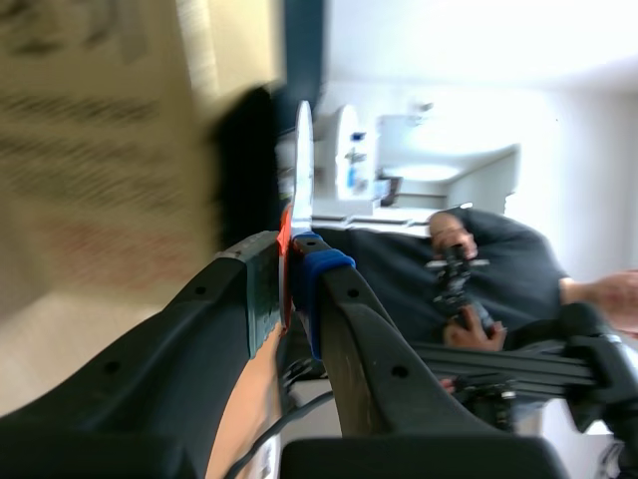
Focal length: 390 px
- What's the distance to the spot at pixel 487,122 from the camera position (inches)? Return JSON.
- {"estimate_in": 100.0}
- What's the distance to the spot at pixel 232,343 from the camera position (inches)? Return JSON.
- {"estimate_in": 3.5}
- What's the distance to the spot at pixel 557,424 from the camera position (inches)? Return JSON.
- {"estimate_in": 92.5}
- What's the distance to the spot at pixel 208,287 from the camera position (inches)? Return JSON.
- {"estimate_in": 3.3}
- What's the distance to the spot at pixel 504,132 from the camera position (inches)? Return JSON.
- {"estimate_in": 100.3}
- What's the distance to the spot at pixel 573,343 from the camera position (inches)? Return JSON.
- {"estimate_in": 32.9}
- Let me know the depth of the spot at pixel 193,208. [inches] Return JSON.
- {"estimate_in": 5.8}
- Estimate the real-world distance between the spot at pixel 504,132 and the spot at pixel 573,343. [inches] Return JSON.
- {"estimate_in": 80.6}
